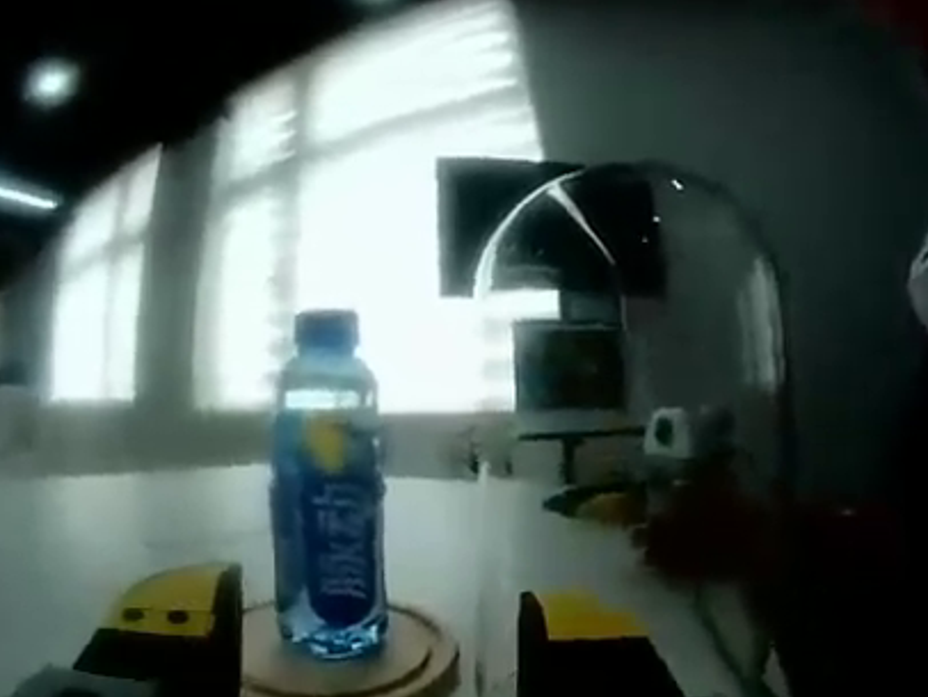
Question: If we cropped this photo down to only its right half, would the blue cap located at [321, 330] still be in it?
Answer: no

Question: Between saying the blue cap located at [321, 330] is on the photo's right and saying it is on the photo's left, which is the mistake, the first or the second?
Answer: the first

